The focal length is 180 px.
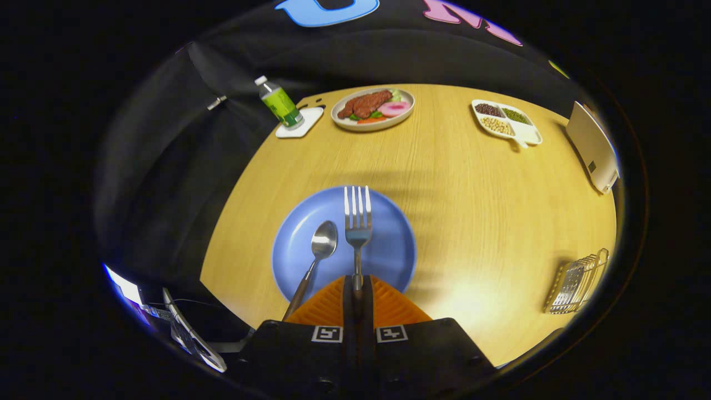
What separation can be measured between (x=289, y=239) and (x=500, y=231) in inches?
12.28

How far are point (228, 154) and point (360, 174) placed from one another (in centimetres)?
76.7

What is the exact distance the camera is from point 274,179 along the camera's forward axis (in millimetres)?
378

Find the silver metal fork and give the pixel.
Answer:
[357, 222]

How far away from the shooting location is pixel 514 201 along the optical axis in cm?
20.3

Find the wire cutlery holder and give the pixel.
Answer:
(577, 280)

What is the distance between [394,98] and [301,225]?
0.42 m

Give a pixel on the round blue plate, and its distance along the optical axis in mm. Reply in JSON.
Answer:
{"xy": [389, 255], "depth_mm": 219}

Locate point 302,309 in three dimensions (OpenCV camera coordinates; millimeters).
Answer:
(-34, 69, 87)

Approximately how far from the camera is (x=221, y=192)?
706mm

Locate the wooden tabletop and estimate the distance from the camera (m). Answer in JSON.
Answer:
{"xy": [472, 222], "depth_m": 0.216}

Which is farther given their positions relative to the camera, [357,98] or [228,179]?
[228,179]

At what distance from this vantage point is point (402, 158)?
0.30m

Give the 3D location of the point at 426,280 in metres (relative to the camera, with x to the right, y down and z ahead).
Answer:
(0.083, 0.104, 0.200)

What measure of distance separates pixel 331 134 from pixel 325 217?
244 mm

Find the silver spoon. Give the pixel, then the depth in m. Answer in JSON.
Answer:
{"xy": [322, 244], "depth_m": 0.246}

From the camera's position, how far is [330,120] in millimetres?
425

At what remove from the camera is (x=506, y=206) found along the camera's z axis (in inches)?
8.08

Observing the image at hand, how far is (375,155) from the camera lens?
32.1 centimetres

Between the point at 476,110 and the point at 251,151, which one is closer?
the point at 476,110

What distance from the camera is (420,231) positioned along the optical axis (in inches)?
9.23

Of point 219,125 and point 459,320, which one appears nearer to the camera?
point 459,320
